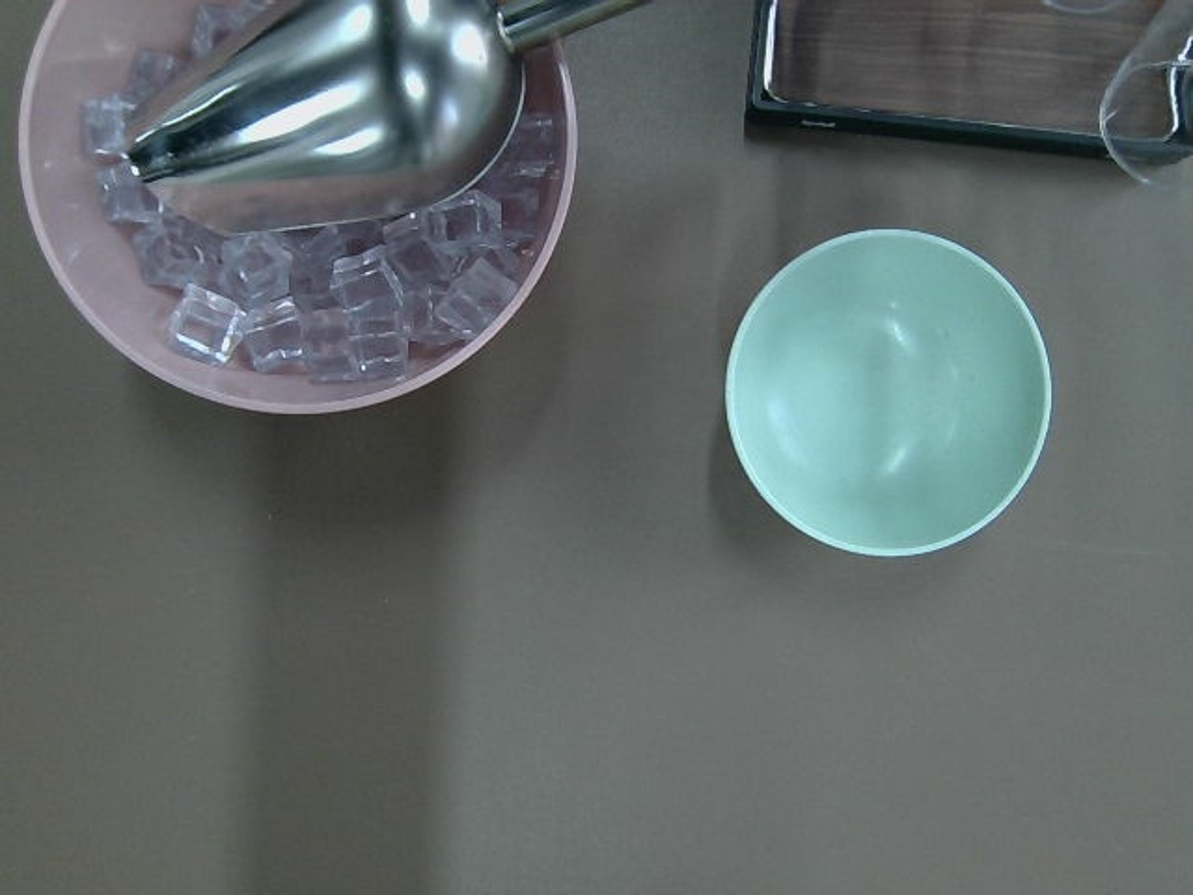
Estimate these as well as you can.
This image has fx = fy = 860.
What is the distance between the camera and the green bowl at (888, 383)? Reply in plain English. Its depth is about 40.5 centimeters.
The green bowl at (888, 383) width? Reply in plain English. My estimate is 13.4 centimeters.
